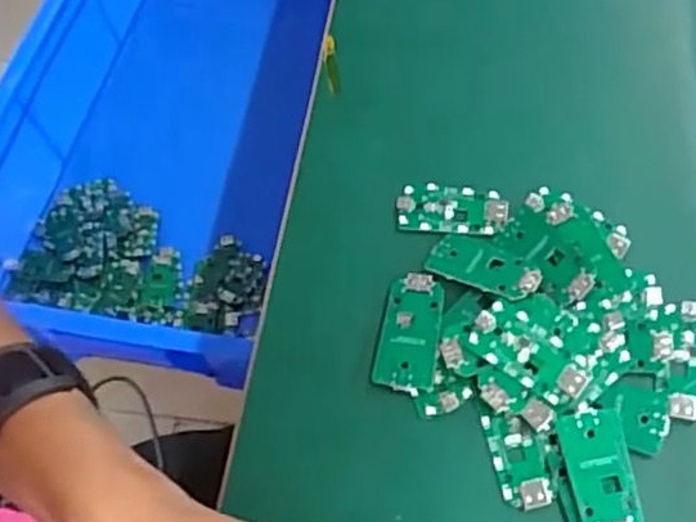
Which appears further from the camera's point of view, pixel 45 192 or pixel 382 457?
pixel 45 192

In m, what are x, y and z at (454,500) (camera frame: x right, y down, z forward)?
(0.054, 0.119, 0.401)

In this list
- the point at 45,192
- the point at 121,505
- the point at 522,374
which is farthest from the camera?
the point at 45,192

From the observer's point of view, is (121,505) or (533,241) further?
(533,241)

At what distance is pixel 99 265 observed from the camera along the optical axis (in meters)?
0.903

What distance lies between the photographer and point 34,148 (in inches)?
36.76

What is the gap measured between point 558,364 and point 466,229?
9.9 cm

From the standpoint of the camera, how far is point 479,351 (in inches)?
16.33

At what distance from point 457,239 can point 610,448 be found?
143 mm

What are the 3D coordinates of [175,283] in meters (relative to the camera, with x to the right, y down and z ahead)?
(-0.181, 0.022, 0.894)

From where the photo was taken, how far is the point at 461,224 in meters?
0.461

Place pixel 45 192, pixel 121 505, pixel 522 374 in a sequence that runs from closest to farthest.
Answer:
pixel 121 505 → pixel 522 374 → pixel 45 192

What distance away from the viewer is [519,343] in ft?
1.350

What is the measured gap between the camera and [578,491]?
1.259ft

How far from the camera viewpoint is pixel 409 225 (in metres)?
0.467

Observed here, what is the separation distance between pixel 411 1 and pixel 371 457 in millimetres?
331

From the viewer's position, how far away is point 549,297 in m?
0.427

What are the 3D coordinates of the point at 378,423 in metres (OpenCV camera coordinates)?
(0.018, 0.084, 0.421)

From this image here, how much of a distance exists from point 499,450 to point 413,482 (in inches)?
1.82

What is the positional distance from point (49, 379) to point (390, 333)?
16.8 centimetres

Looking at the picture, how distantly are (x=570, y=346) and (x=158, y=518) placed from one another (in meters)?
0.217

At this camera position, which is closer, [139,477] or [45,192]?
[139,477]

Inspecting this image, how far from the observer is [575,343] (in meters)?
0.410
